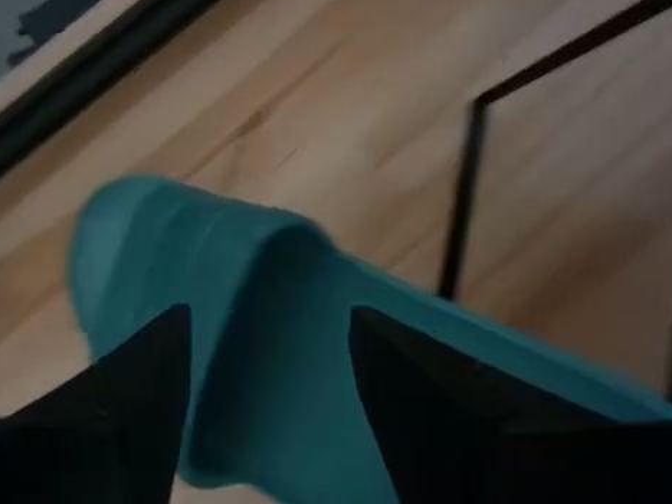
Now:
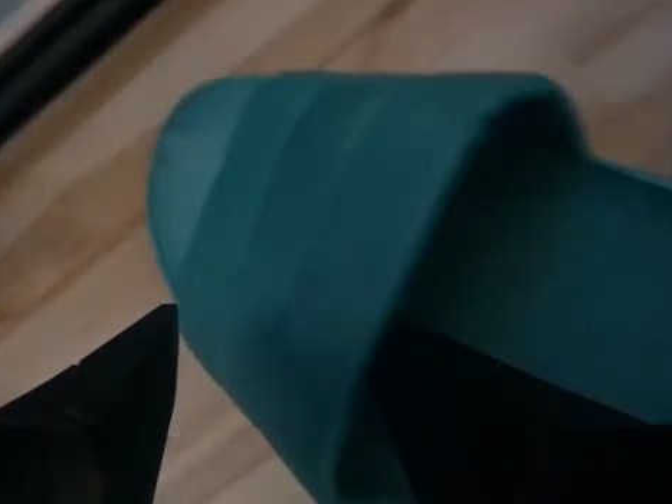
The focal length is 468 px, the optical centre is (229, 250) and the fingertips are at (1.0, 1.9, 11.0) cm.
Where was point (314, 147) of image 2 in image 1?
[180, 250]
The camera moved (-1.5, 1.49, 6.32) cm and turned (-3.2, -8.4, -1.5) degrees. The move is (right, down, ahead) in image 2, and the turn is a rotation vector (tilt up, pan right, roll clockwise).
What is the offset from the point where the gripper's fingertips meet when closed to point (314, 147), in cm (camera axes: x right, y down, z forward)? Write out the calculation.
Match in image 1: (180, 250)
Lens distortion: small
Corrected for the turn = (180, 250) rotated by (3.2, 8.4, 1.5) degrees = (249, 223)
Parallax in y = 223 − 147 = 76 px
Pixels from centre = 223 − 250 = -27 px
Depth = (focal length × move down − pixels from centre × move ahead) / parallax = (468 × 1.49 − (-27) × 6.32) / 76 = (697.32 − (-170.64)) / 76 = 867.96 / 76 = 11.4 cm
Right of the camera = (x − centre x) × depth / focal length = (314 − 229) × 11.4 / 468 = 2.1 cm
Down from the camera = (y − centre y) × depth / focal length = (147 − 250) × 11.4 / 468 = -2.5 cm
From the fingertips = (right, down, depth) − fingertips = (2.1, -2.5, 11.4) − (1.0, 1.9, 11.0) = (1.1, -4.4, 0.4) cm
If I closed now, would that point be between the fingertips? no
